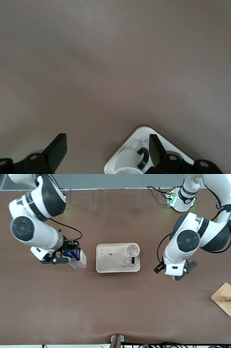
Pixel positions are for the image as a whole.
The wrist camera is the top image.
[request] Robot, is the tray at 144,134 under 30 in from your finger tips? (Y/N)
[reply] Y
